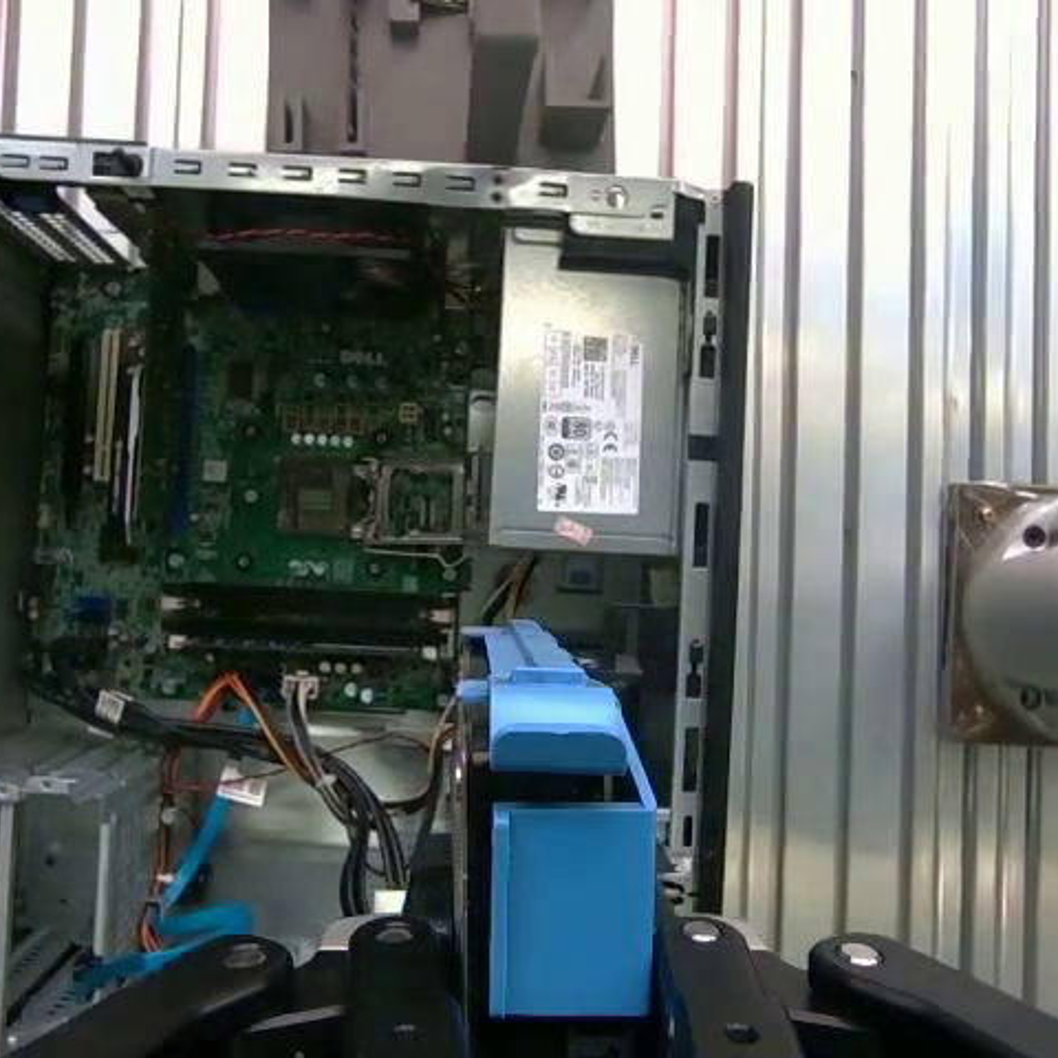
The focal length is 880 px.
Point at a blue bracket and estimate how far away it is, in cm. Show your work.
Location: (571, 865)
Edges: (492, 828), (656, 812)
Span in pixels = √((656 − 492)² + (828 − 812)²) = 165 px
Actual span ≈ 2.1 cm
Distance from the camera = focal length × actual span / span in pixels = 880 × 2.1 / 165 = 11.2 cm
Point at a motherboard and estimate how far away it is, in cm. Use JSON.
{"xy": [256, 483], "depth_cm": 50.2}
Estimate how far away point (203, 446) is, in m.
0.503
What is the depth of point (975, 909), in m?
0.532
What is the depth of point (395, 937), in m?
0.113
